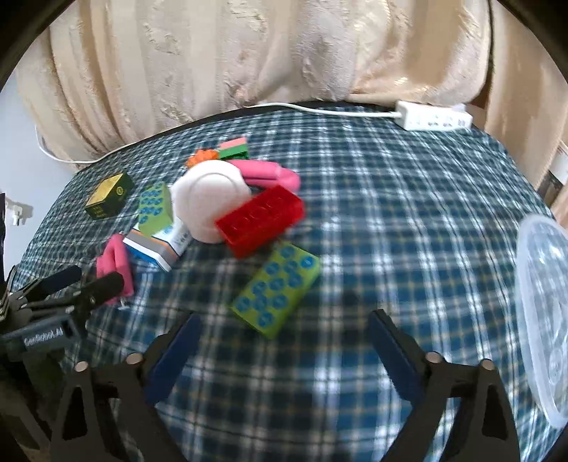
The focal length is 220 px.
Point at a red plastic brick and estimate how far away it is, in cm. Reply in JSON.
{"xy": [265, 217], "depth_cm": 16.2}
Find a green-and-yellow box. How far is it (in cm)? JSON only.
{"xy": [107, 201], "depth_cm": 22.0}
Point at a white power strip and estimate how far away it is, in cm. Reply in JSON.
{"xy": [417, 116], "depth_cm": 25.3}
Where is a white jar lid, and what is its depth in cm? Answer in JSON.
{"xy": [213, 188], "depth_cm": 15.9}
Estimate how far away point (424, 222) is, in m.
0.165
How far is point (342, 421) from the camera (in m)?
0.092
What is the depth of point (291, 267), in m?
0.140
